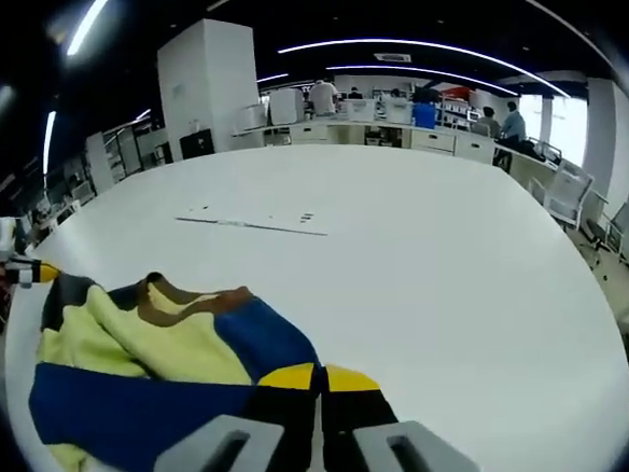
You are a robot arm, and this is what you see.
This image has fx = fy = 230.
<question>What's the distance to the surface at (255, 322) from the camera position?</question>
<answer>I'd say 5.7 inches.</answer>
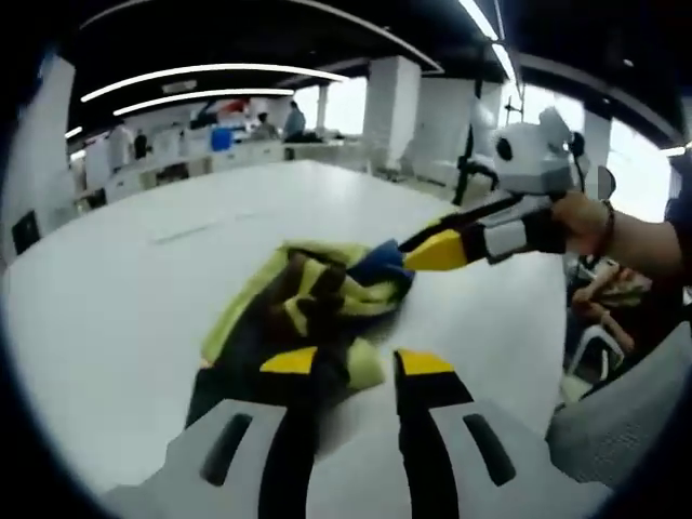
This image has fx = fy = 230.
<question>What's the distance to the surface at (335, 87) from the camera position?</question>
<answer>I'd say 182.3 inches.</answer>
